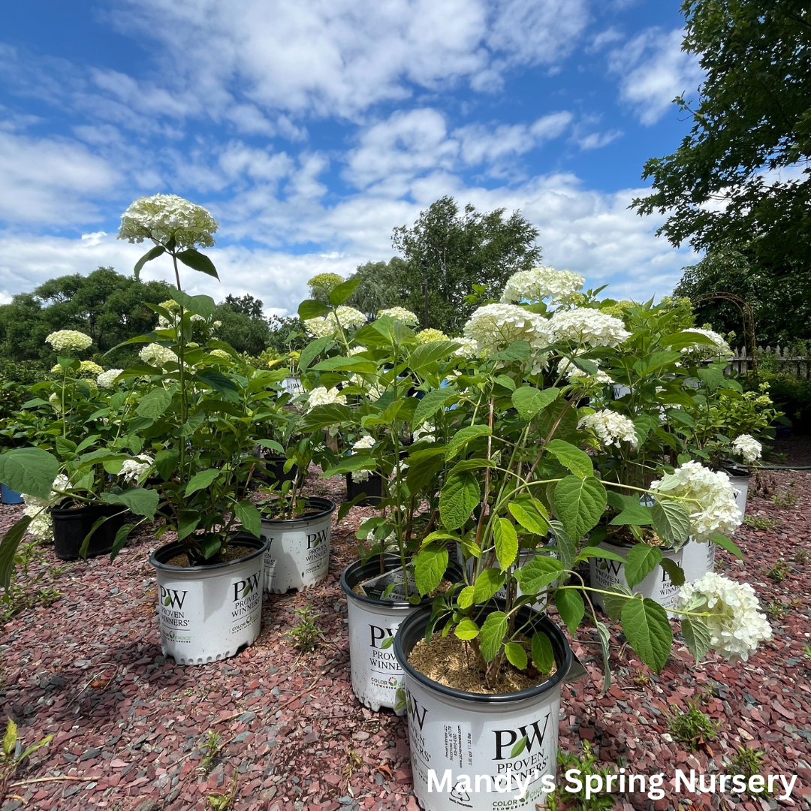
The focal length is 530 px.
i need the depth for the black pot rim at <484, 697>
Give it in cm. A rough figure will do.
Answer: Maybe 84 cm.
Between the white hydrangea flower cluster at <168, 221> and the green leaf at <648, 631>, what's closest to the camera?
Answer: the green leaf
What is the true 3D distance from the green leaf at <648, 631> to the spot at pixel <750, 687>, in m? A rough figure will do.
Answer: Somewhere around 0.75 m.
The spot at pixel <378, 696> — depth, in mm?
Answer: Maybe 1185 mm.
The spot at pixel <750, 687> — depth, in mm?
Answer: Roughly 1251 mm.
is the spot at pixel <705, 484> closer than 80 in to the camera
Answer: yes
